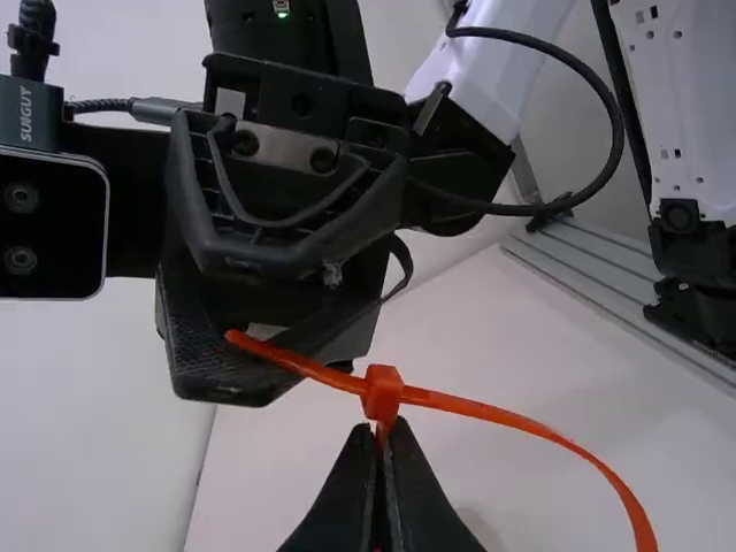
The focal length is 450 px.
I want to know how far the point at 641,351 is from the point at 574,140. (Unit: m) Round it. 0.46
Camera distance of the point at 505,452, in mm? 499
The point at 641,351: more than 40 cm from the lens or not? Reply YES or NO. YES
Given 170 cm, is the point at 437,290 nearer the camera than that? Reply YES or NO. YES
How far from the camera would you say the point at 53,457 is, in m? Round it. 0.53
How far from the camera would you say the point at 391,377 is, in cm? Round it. 8
